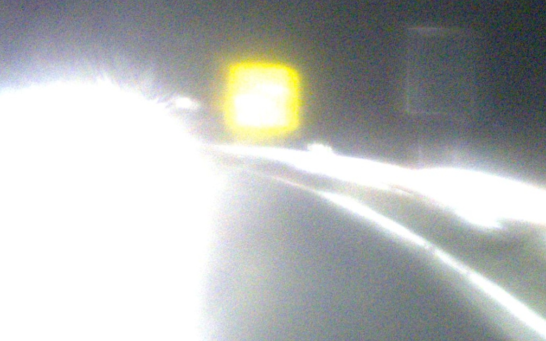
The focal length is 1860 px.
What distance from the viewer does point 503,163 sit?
38.1 m

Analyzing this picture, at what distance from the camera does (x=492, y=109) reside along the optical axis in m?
35.1

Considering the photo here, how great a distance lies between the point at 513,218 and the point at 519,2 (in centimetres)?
1595

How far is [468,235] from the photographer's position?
24703mm

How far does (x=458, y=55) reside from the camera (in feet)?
115

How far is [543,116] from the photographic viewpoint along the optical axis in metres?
37.6

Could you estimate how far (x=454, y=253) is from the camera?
22.4m

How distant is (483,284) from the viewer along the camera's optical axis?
18.2 meters

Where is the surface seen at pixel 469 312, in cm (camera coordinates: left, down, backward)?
(-169, 121, -1594)

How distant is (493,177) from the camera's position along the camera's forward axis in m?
38.2

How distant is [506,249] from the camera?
2267cm

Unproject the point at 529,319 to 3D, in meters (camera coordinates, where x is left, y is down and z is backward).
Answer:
(-2.09, 1.20, -15.10)

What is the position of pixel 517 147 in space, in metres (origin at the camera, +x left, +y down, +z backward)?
(-5.15, -0.47, -38.97)
